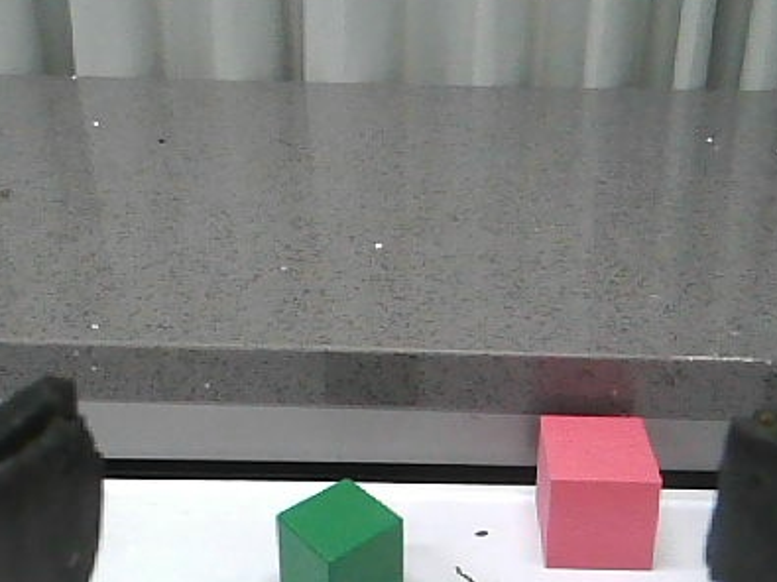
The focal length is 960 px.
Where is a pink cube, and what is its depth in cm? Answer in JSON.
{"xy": [597, 461], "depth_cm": 52.7}
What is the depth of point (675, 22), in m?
1.138
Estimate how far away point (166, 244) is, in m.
0.707
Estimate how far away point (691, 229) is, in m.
0.743
